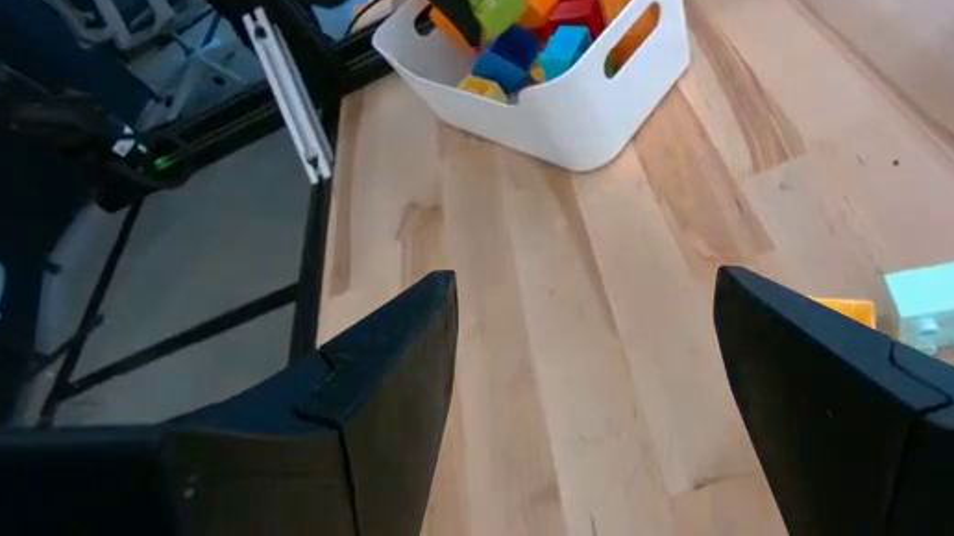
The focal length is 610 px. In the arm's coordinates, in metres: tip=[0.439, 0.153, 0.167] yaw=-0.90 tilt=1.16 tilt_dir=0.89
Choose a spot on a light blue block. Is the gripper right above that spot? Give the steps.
Light blue block: at (941, 294)
Where the gripper would land: (779, 534)
Error right in the picture ≈ 0.081 m
Error up in the picture ≈ 0.065 m
Picture right, in the arm's axes = (cos(yaw), sin(yaw)) = (cos(-0.90), sin(-0.90)) = (0.622, -0.783)
Picture up, in the arm's axes = (-sin(yaw), cos(yaw)) = (0.783, 0.622)
Move = error right · picture right + error up · picture up = 0.081 · (0.622, -0.783) + 0.065 · (0.783, 0.622) = (0.101, -0.023) m
Target = tip + move = (0.439, 0.153) + (0.101, -0.023) = (0.540, 0.130) m
Length of the move = √(0.101² + (-0.023)²) = 0.104 m
Lined up (within 0.02 m)? 0.104 ≥ 0.02, so no
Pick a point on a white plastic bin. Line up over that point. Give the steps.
White plastic bin: at (575, 117)
Where the gripper would land: (779, 534)
Error right in the picture ≈ -0.047 m
Error up in the picture ≈ 0.201 m
Picture right, in the arm's axes = (cos(yaw), sin(yaw)) = (cos(-0.90), sin(-0.90)) = (0.622, -0.783)
Picture up, in the arm's axes = (-sin(yaw), cos(yaw)) = (0.783, 0.622)
Move = error right · picture right + error up · picture up = -0.047 · (0.622, -0.783) + 0.201 · (0.783, 0.622) = (0.128, 0.162) m
Target = tip + move = (0.439, 0.153) + (0.128, 0.162) = (0.567, 0.315) m
Length of the move = √(0.128² + 0.162²) = 0.206 m
Lined up before the move (within 0.02 m)? 0.206 ≥ 0.02, so no
